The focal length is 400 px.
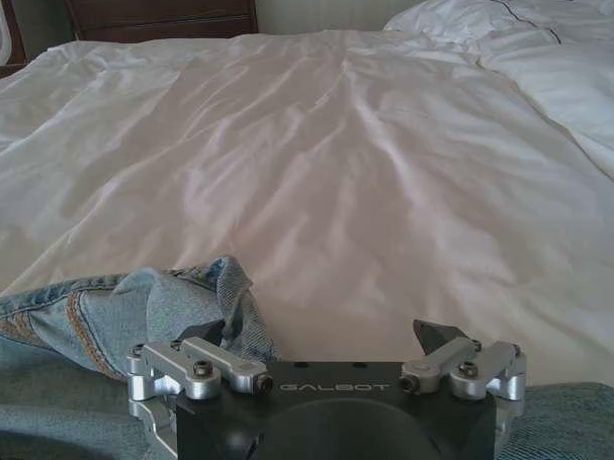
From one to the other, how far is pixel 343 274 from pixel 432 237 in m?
0.100

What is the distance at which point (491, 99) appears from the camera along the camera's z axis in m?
0.625

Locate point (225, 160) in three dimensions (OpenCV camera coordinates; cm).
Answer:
(-10.8, -9.3, 52.4)

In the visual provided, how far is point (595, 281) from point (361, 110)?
1.443 ft

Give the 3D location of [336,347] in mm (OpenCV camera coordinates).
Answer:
(22, 88, 297)

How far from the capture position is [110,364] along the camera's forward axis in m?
0.250

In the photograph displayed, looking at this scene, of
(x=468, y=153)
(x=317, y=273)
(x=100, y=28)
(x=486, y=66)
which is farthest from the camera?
(x=100, y=28)

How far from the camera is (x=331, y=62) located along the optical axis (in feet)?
3.145

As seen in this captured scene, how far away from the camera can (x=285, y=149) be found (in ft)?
1.764

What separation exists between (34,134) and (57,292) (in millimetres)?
455

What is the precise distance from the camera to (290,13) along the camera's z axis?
295.4 centimetres

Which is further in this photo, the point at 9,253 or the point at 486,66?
the point at 486,66

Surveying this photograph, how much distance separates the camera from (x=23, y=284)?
369 millimetres

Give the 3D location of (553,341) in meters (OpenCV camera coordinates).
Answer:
(0.175, 0.079, 0.279)

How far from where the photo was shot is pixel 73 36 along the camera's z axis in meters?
2.701

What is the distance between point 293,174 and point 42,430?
345 millimetres

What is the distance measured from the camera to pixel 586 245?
353 millimetres

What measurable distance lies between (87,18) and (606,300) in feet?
9.838

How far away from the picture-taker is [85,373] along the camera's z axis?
0.273 m

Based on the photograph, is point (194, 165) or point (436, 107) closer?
point (194, 165)

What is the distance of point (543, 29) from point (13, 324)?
1.010 meters

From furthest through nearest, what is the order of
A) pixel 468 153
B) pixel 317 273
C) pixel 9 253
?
pixel 468 153
pixel 9 253
pixel 317 273

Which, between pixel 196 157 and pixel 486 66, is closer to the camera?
pixel 196 157
